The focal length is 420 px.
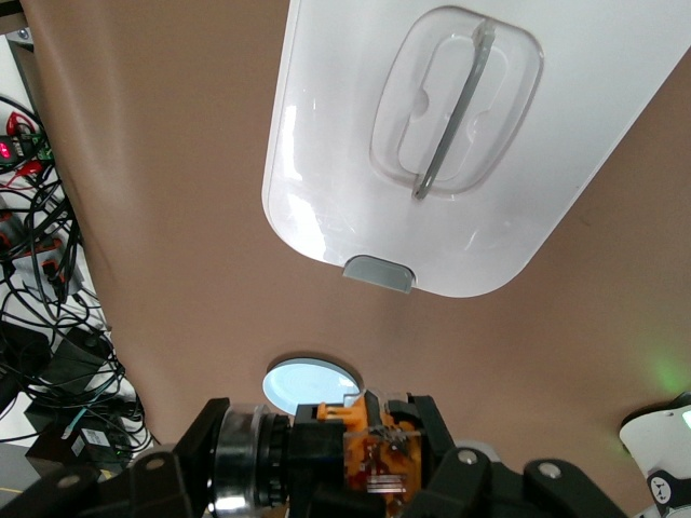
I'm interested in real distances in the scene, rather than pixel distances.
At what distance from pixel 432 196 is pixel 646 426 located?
2.177 feet

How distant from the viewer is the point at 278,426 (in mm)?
136

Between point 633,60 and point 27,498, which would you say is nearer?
point 27,498

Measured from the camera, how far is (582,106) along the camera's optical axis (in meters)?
0.27

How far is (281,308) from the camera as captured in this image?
0.65 m

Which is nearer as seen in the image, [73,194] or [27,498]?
[27,498]

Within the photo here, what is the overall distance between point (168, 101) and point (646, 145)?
512 millimetres

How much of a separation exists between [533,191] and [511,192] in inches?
0.64

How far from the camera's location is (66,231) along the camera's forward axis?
0.61m

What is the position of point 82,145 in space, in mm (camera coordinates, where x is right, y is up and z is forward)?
(-324, 141, 505)

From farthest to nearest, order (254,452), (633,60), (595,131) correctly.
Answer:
1. (595,131)
2. (633,60)
3. (254,452)

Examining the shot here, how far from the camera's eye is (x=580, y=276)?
545mm

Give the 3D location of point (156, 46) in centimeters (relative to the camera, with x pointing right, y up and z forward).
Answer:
(-19.6, 21.9, 42.3)

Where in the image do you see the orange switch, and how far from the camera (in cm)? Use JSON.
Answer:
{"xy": [362, 453], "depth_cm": 12.9}

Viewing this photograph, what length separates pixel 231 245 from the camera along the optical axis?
22.91 inches

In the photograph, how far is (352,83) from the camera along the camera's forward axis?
28.0cm

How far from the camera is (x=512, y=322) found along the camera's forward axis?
61.2cm

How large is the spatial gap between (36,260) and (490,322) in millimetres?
683
